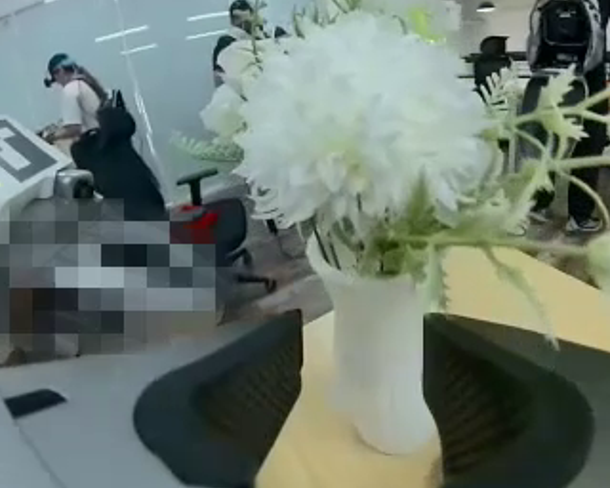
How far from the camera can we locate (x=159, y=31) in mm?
2417

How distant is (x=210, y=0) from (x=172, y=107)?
1.248 m

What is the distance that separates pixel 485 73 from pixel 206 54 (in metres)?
2.893

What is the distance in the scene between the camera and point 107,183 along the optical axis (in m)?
1.165

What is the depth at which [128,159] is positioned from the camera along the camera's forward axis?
1.315m

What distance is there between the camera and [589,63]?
0.679 metres

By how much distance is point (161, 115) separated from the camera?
284.7cm

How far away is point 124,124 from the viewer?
50.36 inches

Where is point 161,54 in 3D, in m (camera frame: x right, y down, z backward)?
(-1.613, -1.882, -2.541)

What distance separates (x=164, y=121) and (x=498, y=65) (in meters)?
3.453

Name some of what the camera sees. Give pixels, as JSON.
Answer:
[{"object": "white blooms", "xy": [359, 126]}, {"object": "vase", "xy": [382, 347]}]

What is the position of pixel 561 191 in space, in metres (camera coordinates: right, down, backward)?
(1.899, -0.296, -1.629)

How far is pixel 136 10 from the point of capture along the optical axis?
2224 mm

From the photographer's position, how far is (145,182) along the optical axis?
137.7cm
